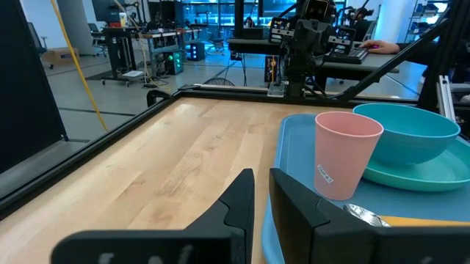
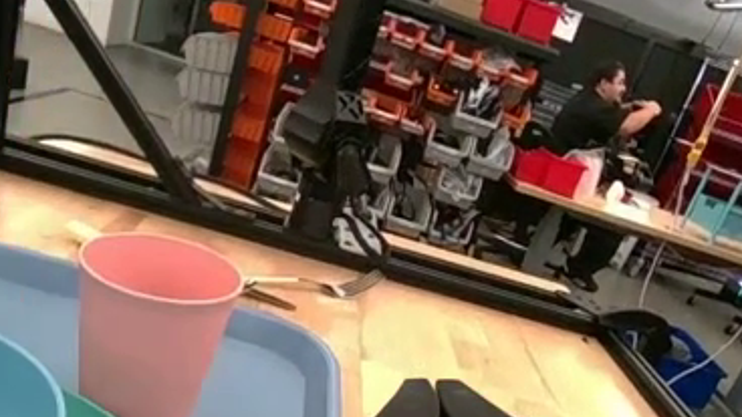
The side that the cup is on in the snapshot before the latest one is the right.
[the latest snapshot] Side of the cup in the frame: left.
